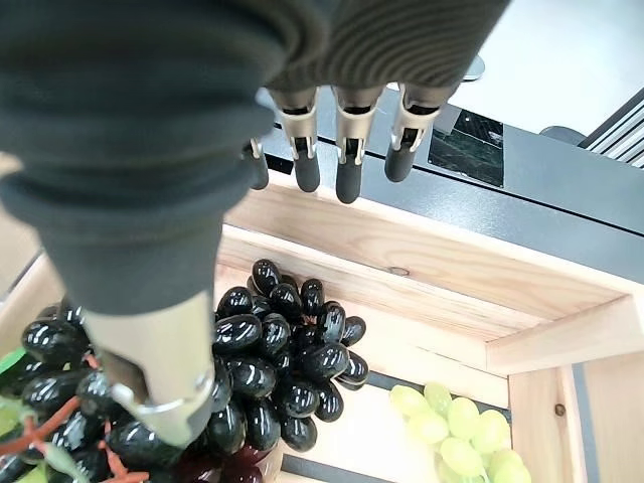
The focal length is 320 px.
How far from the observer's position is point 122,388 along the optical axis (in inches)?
2.72

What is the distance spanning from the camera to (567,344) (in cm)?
22.0

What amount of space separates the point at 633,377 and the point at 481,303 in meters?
0.106

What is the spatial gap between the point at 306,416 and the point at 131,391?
0.127m

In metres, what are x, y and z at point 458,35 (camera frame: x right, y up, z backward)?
(0.031, 0.045, -0.065)

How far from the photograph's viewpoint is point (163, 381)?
6.9 cm

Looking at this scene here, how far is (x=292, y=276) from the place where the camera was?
25.0 centimetres

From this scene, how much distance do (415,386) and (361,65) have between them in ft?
0.835

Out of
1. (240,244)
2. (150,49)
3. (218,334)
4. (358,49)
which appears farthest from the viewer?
(240,244)

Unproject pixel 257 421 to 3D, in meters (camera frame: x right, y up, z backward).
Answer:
(-0.026, -0.086, -0.167)

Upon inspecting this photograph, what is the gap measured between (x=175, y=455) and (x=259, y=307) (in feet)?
0.321

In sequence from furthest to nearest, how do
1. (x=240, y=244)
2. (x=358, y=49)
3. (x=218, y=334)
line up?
(x=240, y=244)
(x=218, y=334)
(x=358, y=49)

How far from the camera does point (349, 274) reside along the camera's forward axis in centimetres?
23.2

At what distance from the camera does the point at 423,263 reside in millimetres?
207

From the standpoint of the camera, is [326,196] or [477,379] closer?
[326,196]

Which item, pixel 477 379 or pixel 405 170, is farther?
pixel 477 379

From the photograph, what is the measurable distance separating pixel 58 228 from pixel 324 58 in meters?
0.059

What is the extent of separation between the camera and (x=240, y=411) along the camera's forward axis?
154mm

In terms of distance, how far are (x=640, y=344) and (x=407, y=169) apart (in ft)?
0.570

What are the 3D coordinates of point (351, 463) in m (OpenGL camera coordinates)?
(0.032, -0.147, -0.228)

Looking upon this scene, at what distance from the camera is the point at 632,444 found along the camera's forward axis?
19.9cm

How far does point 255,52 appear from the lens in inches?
1.90

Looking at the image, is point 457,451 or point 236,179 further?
point 457,451
